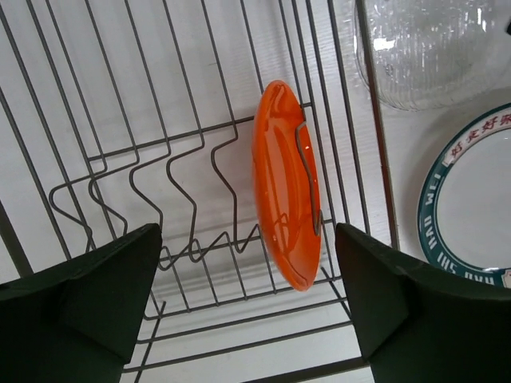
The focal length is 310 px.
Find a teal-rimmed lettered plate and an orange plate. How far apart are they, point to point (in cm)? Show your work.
Teal-rimmed lettered plate: pixel (464, 217), depth ≈ 31.6 cm
Orange plate: pixel (279, 175), depth ≈ 18.8 cm
Gap in the image plane ≈ 20.0 cm
Depth gap = 31.6 - 18.8 = 12.8 cm
Total distance = sqrt(gap in the image plane^2 + depth gap^2) = sqrt(20.0^2 + 12.8^2) = 23.7 cm
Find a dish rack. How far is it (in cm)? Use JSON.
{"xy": [130, 97], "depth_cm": 28.5}
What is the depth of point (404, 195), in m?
0.312
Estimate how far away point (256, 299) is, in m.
0.337
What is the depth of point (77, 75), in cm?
27.9
